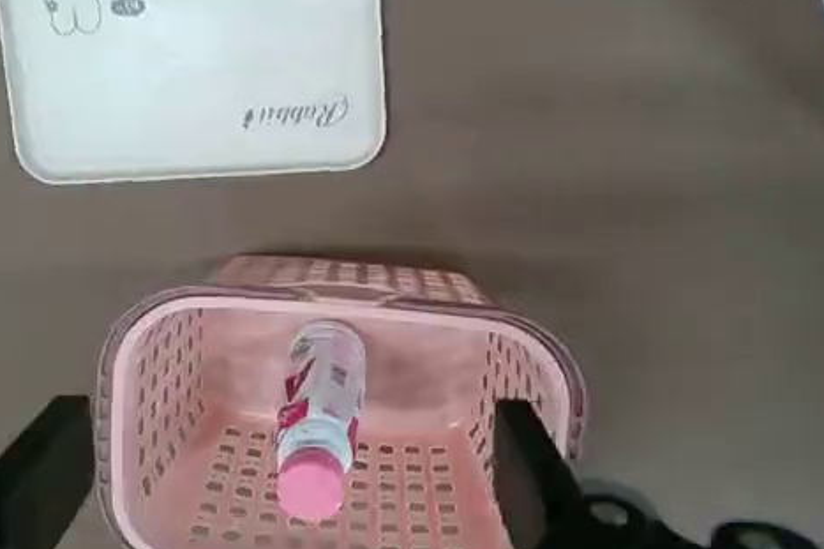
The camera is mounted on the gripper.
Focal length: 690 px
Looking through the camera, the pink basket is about 22 inches away.
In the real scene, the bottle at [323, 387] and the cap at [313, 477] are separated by 3 inches, point to point.
